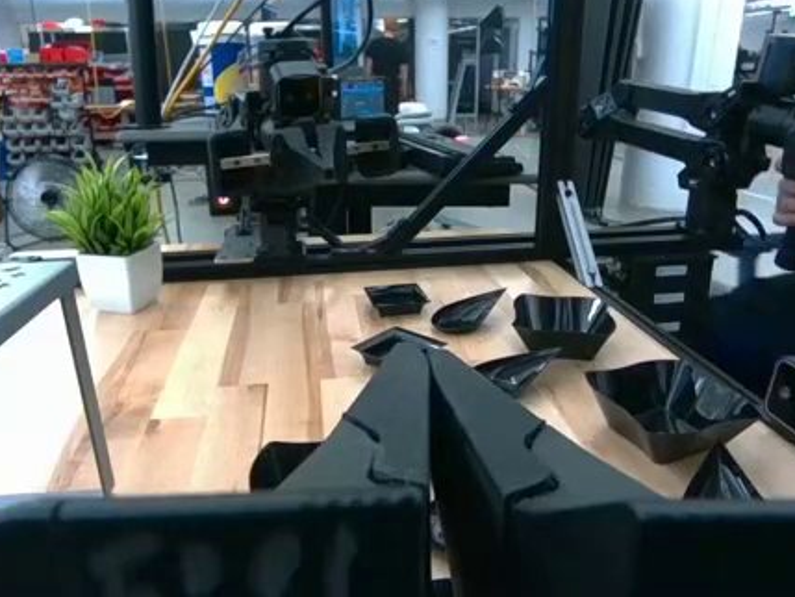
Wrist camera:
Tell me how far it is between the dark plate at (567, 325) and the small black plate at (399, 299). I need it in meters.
~0.183 meters
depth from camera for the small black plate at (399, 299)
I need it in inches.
I'd say 26.2 inches.
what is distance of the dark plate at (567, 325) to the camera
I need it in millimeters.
It's roughly 578 millimeters from the lens.
